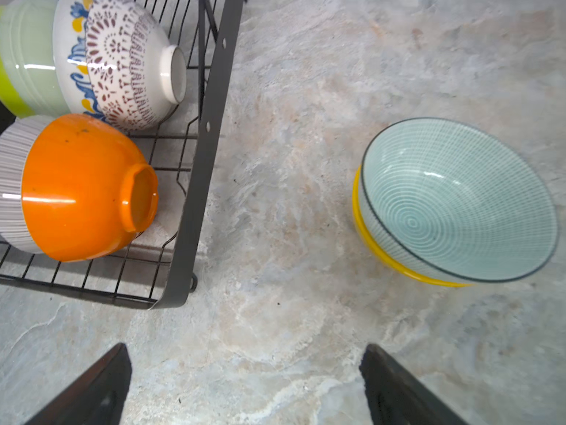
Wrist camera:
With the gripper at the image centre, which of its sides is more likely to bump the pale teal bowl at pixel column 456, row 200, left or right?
Right.
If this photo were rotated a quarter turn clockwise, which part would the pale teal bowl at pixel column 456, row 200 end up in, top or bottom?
Bottom.
